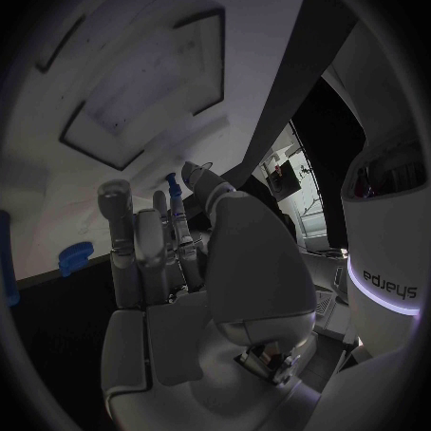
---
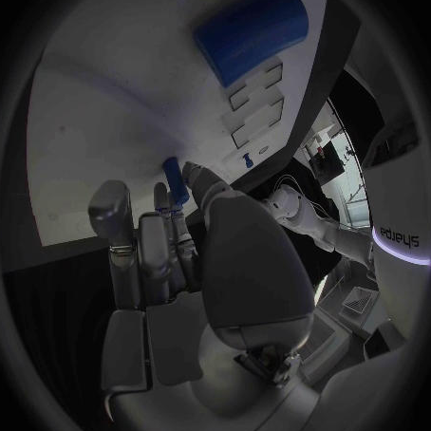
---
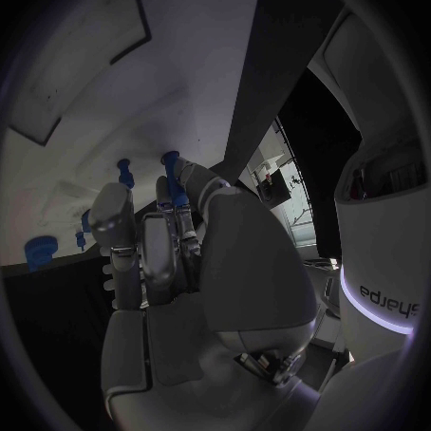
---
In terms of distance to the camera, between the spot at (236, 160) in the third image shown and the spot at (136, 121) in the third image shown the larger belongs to the spot at (236, 160) in the third image shown.
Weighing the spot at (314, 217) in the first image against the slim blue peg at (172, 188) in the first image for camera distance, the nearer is the slim blue peg at (172, 188) in the first image.
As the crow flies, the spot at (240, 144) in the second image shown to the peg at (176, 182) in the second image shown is 9.0 centimetres.
